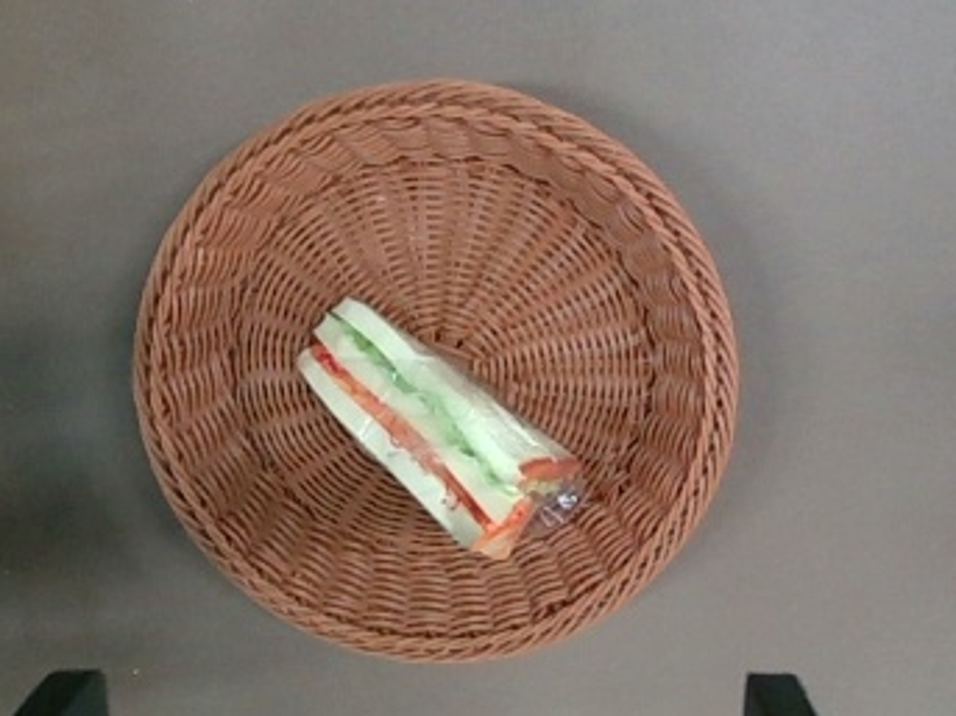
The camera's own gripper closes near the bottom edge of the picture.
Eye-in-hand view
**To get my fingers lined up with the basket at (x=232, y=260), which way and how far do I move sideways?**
I'd say 126mm to the left.

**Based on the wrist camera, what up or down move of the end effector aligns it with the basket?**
30mm up.

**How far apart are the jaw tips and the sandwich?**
It's 327mm.

